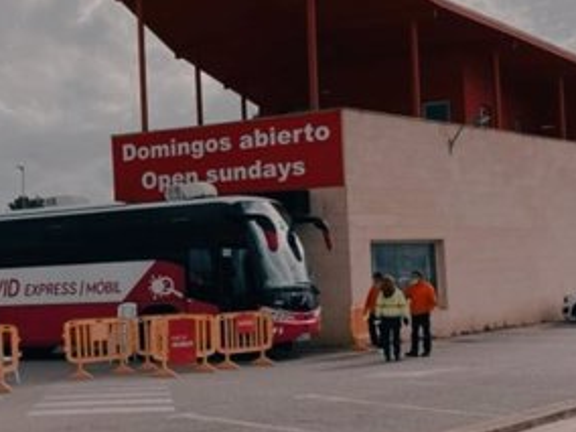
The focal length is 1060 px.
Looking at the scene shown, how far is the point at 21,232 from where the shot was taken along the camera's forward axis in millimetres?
25241

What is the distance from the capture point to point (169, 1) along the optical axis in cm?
3011

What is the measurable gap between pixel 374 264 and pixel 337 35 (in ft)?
34.1

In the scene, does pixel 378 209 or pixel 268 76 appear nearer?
pixel 378 209

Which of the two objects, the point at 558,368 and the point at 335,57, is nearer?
the point at 558,368

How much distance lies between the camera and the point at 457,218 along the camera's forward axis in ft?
100

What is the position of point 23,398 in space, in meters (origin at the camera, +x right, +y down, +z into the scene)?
(-3.94, 2.74, 15.54)

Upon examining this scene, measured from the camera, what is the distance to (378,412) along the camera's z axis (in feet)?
44.0

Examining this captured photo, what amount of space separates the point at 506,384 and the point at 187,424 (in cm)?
607

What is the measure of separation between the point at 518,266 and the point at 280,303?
43.8ft

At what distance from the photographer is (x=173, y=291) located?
23262 millimetres

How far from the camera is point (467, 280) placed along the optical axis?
3078 centimetres

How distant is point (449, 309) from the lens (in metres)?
29.7

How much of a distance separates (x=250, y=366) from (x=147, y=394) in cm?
538

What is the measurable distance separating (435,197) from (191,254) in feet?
28.9

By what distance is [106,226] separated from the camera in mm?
24320

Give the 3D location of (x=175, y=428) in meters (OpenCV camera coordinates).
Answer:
(-1.27, 2.43, 12.06)

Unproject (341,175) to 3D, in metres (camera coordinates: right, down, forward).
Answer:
(1.25, -0.96, 25.80)

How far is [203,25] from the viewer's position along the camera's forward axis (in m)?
32.5

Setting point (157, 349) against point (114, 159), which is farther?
point (114, 159)

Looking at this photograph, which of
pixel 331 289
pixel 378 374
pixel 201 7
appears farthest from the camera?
pixel 201 7

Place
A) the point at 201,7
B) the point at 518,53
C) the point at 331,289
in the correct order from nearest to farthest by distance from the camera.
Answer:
the point at 331,289
the point at 201,7
the point at 518,53

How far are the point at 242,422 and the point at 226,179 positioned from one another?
15.3 m
